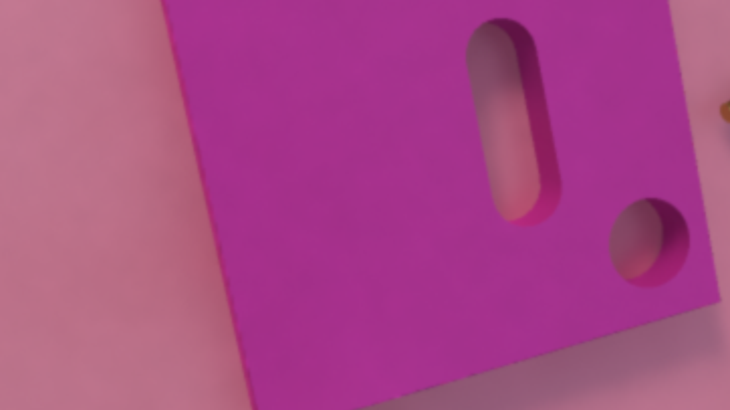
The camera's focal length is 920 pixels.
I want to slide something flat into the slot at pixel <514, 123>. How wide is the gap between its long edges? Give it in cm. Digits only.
2

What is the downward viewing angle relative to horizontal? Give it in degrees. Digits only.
73

